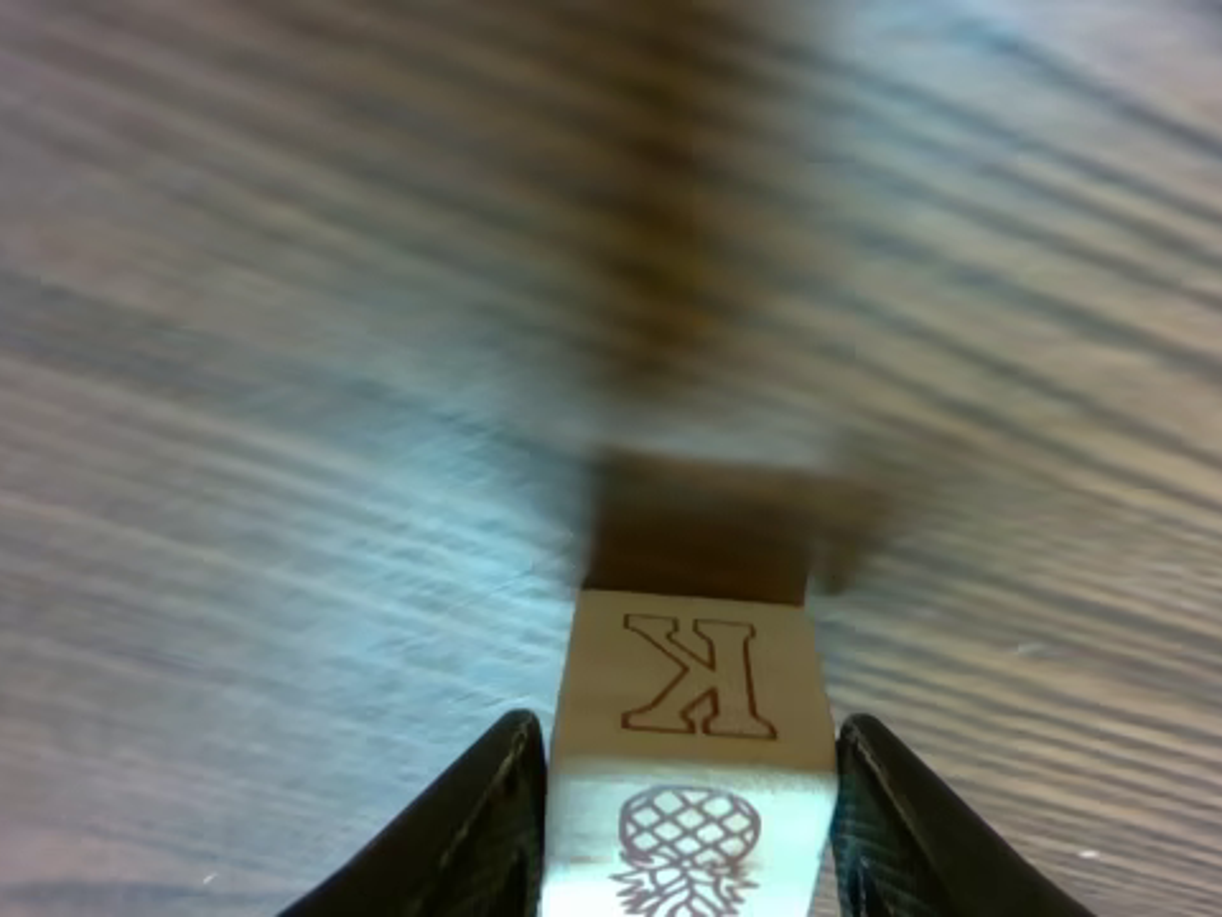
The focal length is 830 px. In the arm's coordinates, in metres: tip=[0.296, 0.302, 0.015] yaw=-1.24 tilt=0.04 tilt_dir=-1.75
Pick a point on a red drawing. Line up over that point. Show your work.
Red drawing: pixel (688, 826)
Spot straight below the gripper: (683, 758)
Error right in the image ≈ 0.001 m
Error up in the image ≈ 0.000 m
Image right, in the arm's axes = (cos(yaw), sin(yaw)) = (cos(-1.24), sin(-1.24)) = (0.325, -0.946)
Image up, in the arm's axes = (-sin(yaw), cos(yaw)) = (0.946, 0.325)
Move = error right × image right + error up × image up = 0.001 × (0.325, -0.946) + 0.000 × (0.946, 0.325) = (0.000, -0.001) m
New position = tip + move = (0.296, 0.302) + (0.000, -0.001) = (0.296, 0.301) m
Distance to move = √(0.000² + (-0.001)²) = 0.001 m
Lined up before moving (within 0.02 m)? 0.001 < 0.02, so yes
